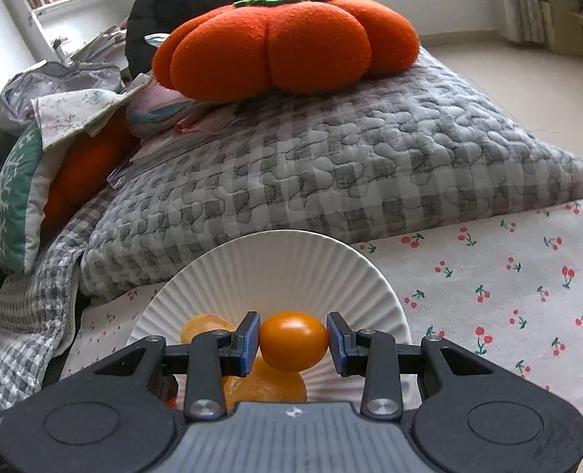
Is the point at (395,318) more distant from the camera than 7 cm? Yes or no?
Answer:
yes
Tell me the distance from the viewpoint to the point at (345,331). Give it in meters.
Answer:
It's roughly 0.109 m from the lens.
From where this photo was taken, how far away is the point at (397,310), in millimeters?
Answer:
Around 142 mm.
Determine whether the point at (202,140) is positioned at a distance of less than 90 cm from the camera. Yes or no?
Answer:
yes
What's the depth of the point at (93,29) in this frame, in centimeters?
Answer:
123.5 cm, roughly.
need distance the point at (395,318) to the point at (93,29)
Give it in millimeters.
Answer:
They're about 2173 mm apart.
